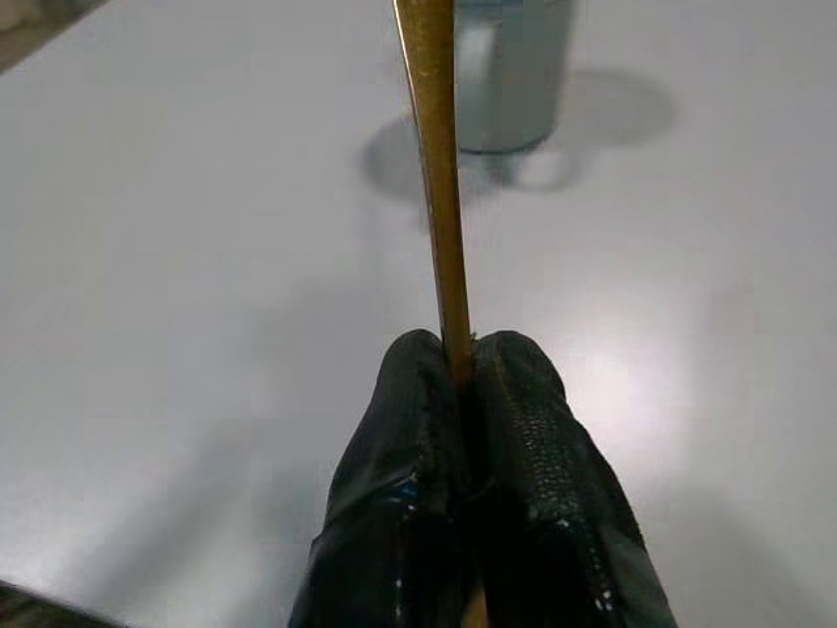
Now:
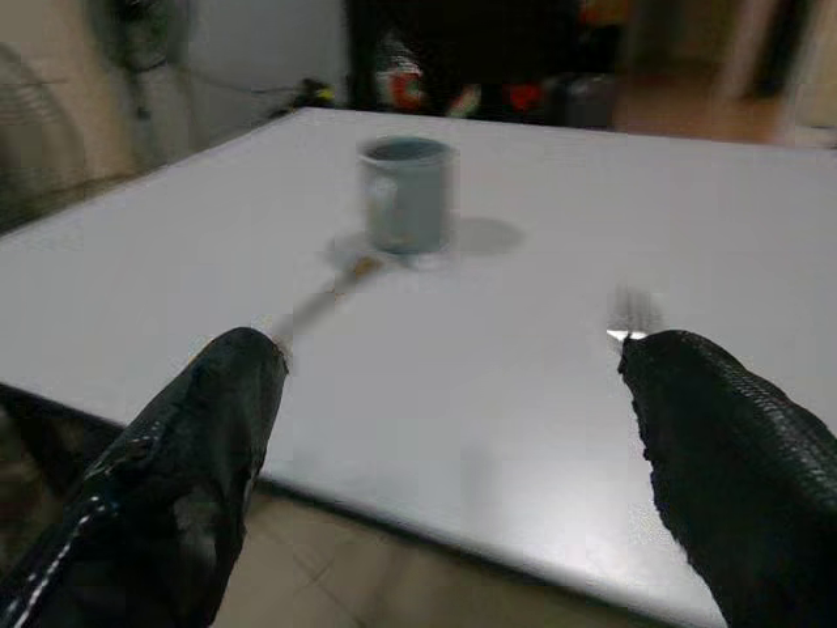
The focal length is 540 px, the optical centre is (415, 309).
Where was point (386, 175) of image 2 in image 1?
[478, 26]
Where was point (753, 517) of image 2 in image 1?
on the gripper
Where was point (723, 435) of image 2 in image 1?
on the gripper
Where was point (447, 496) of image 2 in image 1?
out of view
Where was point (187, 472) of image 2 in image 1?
on the gripper
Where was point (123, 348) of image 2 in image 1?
[83, 411]
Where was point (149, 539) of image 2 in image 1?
on the gripper
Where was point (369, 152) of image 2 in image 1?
out of view
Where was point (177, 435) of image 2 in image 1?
on the gripper
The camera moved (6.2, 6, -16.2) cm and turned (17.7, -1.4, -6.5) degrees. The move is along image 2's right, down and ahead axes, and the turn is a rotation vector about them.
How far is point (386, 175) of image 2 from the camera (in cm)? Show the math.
In image 1: (478, 26)
Lens distortion: small
Corrected for the turn = (478, 26) rotated by (-17.7, 1.4, 6.5) degrees = (504, 222)
Disparity in x = 504 − 386 = 118 px
Pixels from centre = 504 − 415 = 89 px
Depth = (focal length × move right − pixels from centre × move ahead) ÷ disparity = (540 × 6.2 − 89 × (-16.2)) ÷ 118 = (3348 − (-1441.8)) ÷ 118 = 4789.8 ÷ 118 = 40.6 cm
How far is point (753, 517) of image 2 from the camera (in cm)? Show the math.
In image 1: it moves with the camera, so can't triangulate
Estimated depth ≈ 6.7 cm
